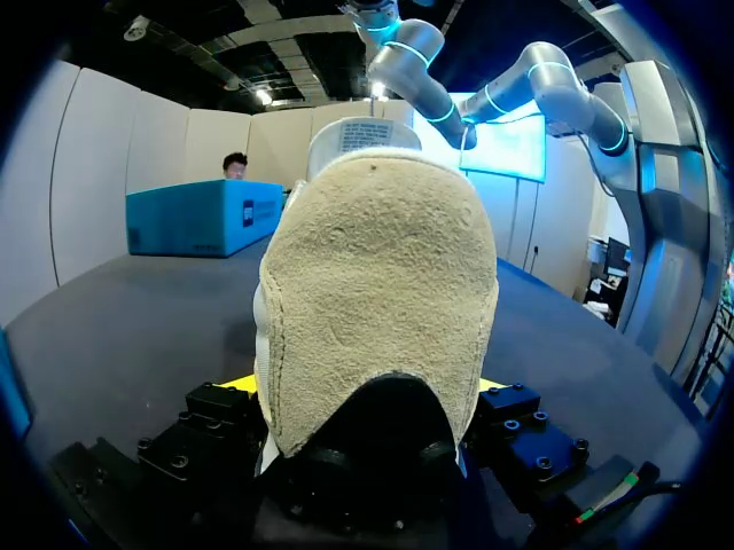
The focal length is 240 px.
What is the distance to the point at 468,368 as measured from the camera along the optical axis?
0.07 meters

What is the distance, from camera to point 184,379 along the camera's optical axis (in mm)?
118

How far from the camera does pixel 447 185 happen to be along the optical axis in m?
0.06

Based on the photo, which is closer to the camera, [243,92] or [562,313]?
[562,313]

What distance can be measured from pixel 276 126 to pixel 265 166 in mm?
491

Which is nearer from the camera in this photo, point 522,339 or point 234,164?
point 522,339

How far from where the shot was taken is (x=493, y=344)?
20.0cm

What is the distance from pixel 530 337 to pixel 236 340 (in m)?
0.28

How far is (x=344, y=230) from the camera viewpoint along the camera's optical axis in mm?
63

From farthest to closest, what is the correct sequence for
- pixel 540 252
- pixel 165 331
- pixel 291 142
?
pixel 291 142 > pixel 540 252 > pixel 165 331

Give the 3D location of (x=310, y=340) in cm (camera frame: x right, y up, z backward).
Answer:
(-1.5, -1.6, -6.3)

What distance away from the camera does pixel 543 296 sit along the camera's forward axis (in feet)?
1.11

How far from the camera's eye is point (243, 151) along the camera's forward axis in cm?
224.3

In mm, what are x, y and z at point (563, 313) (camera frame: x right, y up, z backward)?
(301, -49, -273)

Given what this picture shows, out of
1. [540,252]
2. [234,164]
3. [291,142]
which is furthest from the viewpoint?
[291,142]

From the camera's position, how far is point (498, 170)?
4.446ft

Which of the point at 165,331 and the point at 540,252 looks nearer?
the point at 165,331

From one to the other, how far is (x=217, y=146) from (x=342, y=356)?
2.85 meters

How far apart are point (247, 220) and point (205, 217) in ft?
0.36

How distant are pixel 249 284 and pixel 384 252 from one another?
0.882ft

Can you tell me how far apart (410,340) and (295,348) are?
0.03 metres

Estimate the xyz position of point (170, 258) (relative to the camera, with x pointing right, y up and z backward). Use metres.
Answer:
(-0.375, 0.044, -0.357)

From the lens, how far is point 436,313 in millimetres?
65
